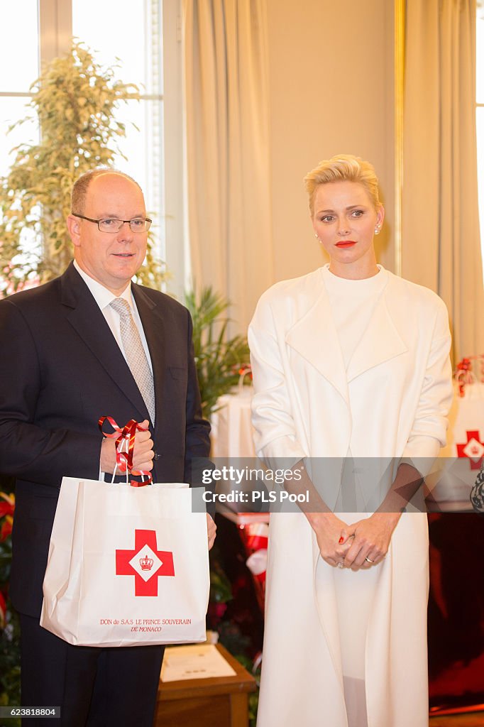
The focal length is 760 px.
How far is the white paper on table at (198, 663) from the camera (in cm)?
250.2
